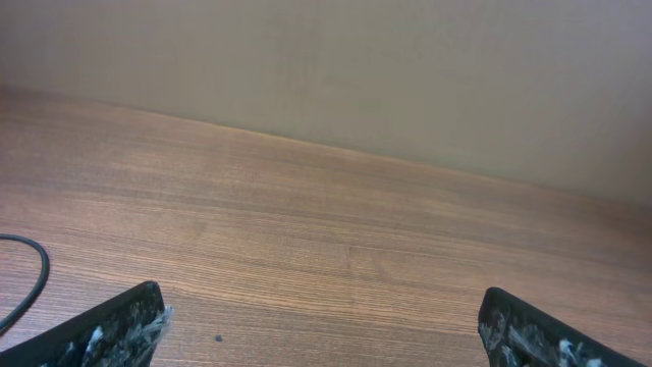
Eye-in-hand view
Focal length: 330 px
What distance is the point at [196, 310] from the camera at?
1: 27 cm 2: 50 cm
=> 1: 27 cm
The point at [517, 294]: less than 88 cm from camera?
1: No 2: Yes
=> 2: Yes
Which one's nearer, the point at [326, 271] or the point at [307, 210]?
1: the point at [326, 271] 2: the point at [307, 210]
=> 1: the point at [326, 271]
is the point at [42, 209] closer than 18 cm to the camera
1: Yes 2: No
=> 2: No
